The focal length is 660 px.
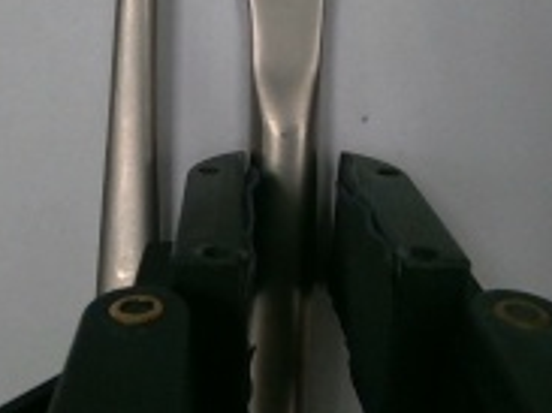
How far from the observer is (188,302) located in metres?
0.072

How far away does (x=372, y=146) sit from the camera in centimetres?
10.4

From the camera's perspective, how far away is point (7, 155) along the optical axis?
108mm

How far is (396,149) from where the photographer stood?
110mm

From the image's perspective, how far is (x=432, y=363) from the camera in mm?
76

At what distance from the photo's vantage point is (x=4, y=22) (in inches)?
4.11

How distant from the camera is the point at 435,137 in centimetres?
11.0

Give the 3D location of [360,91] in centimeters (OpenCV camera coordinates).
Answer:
(1.4, -1.9, 10.8)

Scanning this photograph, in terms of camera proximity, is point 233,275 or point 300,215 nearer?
point 233,275

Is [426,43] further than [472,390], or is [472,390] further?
[426,43]

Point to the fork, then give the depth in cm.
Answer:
(134,67), 10.5 cm

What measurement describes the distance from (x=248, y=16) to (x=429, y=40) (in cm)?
3.0

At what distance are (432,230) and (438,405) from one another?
20 millimetres

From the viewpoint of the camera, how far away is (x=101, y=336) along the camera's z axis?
0.206 ft

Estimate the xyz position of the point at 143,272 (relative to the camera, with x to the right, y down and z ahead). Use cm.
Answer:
(-1.7, 0.8, 8.4)

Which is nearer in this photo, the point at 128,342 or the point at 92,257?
the point at 128,342

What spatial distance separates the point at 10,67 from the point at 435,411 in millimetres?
83

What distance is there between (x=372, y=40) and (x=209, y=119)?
0.097 ft
